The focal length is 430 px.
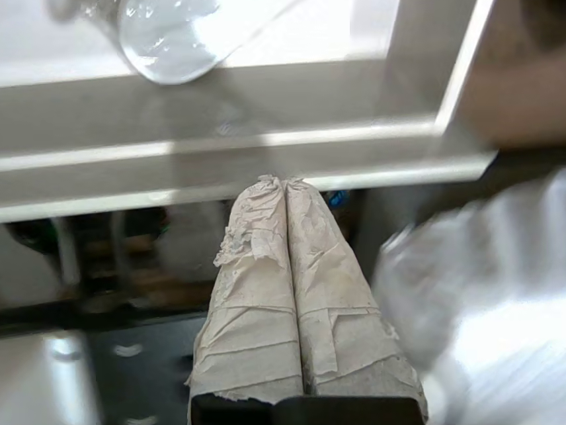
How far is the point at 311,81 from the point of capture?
1.657 ft

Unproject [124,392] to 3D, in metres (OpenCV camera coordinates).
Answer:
(-0.183, 0.207, 0.473)

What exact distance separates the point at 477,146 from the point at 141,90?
0.362 m

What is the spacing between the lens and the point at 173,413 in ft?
1.616

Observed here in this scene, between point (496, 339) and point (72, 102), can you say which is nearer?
point (72, 102)

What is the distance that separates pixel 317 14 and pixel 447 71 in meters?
0.166

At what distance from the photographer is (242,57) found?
516 mm

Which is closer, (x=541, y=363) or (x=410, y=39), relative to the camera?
(x=410, y=39)

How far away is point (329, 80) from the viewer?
509 mm

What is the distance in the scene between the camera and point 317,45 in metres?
0.525

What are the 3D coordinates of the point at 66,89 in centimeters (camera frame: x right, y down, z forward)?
(-24.4, -13.8, 46.0)

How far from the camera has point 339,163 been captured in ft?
1.367

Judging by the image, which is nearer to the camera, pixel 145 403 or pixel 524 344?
pixel 145 403

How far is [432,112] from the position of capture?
0.462m

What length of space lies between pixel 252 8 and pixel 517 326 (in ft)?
2.366

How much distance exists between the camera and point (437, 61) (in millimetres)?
455

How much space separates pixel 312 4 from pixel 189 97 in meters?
0.178

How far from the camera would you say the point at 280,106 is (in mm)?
468

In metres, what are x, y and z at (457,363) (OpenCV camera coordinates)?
(0.324, 0.283, 0.820)

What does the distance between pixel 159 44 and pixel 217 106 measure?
97mm

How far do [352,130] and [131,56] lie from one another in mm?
254
